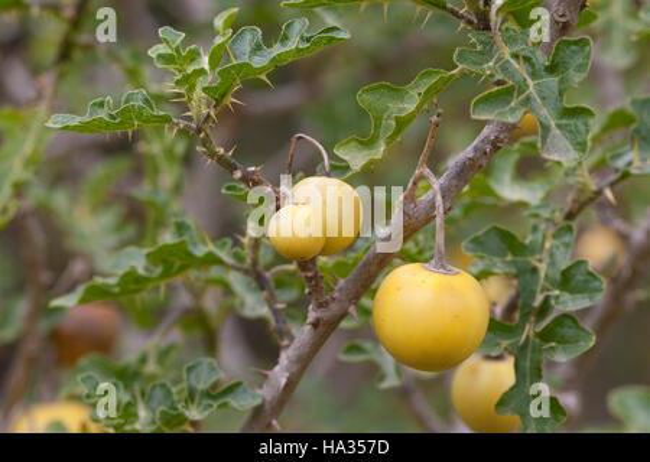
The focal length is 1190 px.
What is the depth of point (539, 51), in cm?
27.2
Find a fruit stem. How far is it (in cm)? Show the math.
Pixel: (439, 228)
Opposite edges: (428, 168), (444, 273)
Size in the image = sqrt((444 - 428)^2 + (273 - 168)^2) = 106 px
Physical size: about 2.4 cm
Distance = focal length * physical size / size in the image = 1190 * 2.4 / 106 = 26.9 cm
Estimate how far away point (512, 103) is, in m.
0.265
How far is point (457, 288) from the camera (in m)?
0.263
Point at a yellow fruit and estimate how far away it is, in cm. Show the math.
Pixel: (429, 316)
Opposite edges: (373, 306), (487, 325)
Size in the image = sqrt((487 - 373)^2 + (325 - 306)^2) = 116 px
Physical size: about 2.5 cm
Distance = focal length * physical size / size in the image = 1190 * 2.5 / 116 = 25.6 cm
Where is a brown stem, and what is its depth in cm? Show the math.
Pixel: (366, 277)
Opposite edges: (244, 430), (499, 121)
Size in the image = sqrt((499 - 244)^2 + (430 - 121)^2) = 401 px
Physical size: about 9.6 cm
Distance = focal length * physical size / size in the image = 1190 * 9.6 / 401 = 28.5 cm
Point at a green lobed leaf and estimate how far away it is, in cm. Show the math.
Pixel: (150, 266)
Opposite edges: (51, 305), (228, 240)
Size in the image = sqrt((228 - 51)^2 + (305 - 240)^2) = 189 px
Physical size: about 5.2 cm
Distance = focal length * physical size / size in the image = 1190 * 5.2 / 189 = 32.7 cm
